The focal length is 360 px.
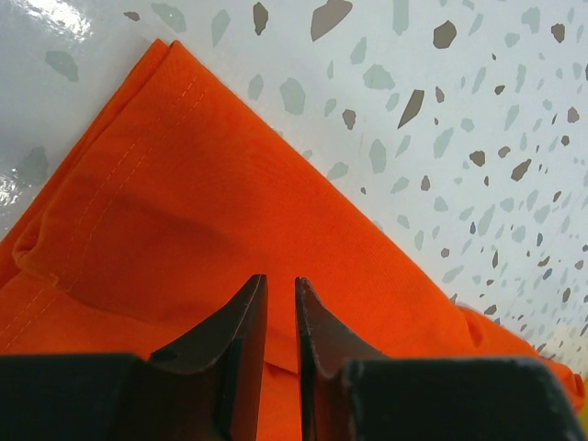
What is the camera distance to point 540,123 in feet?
0.92

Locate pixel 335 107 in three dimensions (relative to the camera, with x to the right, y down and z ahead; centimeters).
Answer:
(1.9, -6.1, 18.9)

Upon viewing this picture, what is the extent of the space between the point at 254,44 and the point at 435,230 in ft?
0.58

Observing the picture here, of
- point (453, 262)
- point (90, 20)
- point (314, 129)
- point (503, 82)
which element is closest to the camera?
point (90, 20)

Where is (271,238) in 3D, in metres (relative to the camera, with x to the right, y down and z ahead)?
(-0.015, 0.008, 0.188)

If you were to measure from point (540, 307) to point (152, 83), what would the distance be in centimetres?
43.0

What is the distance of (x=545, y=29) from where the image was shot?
0.25m

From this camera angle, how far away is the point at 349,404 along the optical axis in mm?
31

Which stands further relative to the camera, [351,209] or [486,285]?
[486,285]

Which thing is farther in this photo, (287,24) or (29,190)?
(287,24)

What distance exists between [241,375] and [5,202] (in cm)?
12.1

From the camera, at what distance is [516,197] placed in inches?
11.67

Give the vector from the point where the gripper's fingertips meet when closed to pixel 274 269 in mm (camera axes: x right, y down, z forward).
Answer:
(-6, 1, 47)

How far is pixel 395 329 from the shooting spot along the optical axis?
0.25 m

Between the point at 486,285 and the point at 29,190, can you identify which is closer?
the point at 29,190

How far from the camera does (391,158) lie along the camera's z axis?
0.22m

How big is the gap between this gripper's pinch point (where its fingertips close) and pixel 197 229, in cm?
4.9

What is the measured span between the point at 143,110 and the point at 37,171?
0.05 metres

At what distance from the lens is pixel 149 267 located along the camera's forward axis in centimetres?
16.0

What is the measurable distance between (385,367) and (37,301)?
0.516 feet

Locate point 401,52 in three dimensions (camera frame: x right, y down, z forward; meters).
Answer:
(0.056, -0.095, 0.197)

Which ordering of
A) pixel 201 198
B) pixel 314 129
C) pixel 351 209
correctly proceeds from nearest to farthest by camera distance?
1. pixel 201 198
2. pixel 314 129
3. pixel 351 209

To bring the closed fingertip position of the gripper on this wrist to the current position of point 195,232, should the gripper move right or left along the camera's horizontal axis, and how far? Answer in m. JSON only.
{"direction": "left", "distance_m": 0.041}

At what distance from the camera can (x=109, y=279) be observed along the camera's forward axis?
0.492ft

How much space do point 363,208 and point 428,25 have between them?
110 millimetres

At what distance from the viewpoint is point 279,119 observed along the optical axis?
0.577 feet

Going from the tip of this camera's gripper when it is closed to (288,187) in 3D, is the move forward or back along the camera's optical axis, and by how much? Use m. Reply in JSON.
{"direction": "forward", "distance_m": 0.034}
